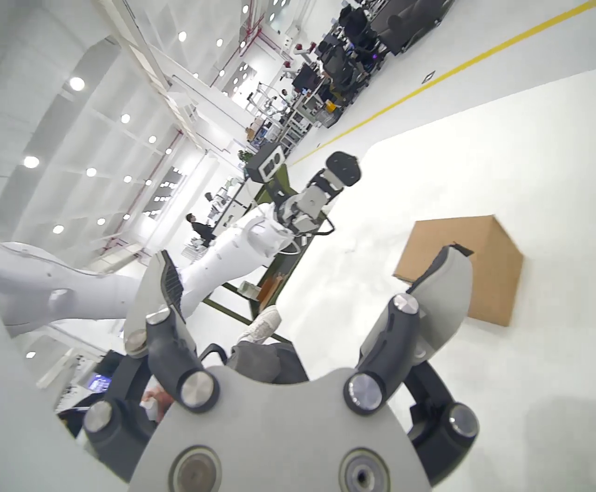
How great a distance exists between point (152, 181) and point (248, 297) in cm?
563.1

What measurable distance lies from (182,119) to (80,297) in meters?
6.036

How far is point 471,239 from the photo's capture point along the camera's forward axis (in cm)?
20.0

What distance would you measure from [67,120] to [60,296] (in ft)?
15.402

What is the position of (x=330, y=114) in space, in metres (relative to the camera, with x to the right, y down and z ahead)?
(0.715, -2.067, 3.824)

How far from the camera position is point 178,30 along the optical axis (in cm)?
425.6

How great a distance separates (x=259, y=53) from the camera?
5510 millimetres

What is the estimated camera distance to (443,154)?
1.324 feet

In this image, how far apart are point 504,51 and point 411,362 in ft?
7.007

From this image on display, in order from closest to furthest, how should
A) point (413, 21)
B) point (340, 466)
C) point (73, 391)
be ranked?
point (340, 466) < point (413, 21) < point (73, 391)

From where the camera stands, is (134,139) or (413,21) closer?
(413,21)

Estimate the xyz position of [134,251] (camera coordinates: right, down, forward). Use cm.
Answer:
(-364.8, 43.9, 516.9)

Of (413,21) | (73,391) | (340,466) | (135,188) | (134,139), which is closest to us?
(340,466)

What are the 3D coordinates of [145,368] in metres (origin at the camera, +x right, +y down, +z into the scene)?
(-0.050, 0.047, 0.074)

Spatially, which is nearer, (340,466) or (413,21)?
(340,466)

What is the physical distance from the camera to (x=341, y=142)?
10.031ft

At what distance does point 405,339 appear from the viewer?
67 millimetres

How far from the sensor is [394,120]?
6.757ft

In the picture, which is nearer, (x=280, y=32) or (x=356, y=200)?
(x=356, y=200)

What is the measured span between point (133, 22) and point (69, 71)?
122.8cm

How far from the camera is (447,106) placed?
146.8cm

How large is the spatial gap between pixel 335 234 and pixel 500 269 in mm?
421

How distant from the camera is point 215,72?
18.148 feet
